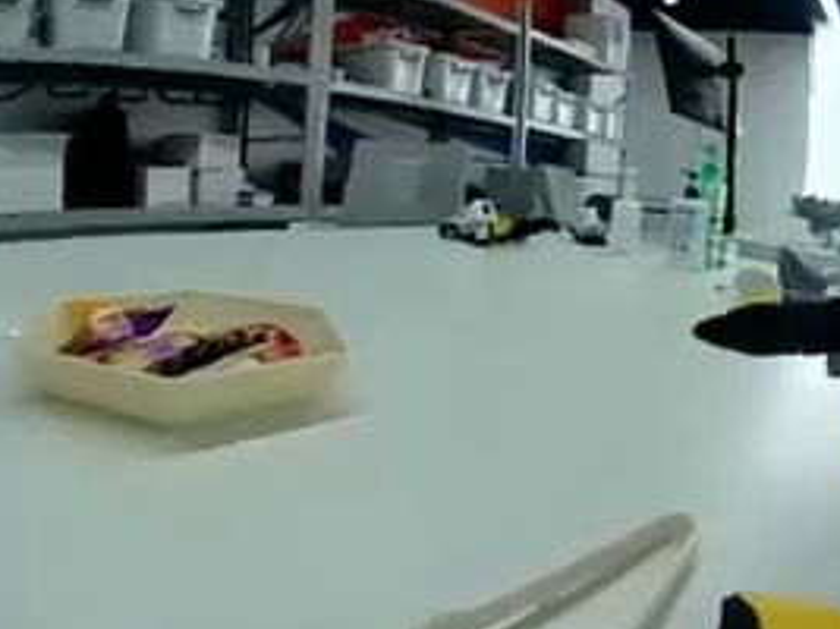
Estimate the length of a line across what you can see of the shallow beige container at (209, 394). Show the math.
Actual span: about 18.0 cm
Edge pixels: (23, 356), (344, 356)
Span in pixels = 344 - 23 = 321 px
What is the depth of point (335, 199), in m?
2.93
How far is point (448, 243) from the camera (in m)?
1.31
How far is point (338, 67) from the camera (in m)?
3.05
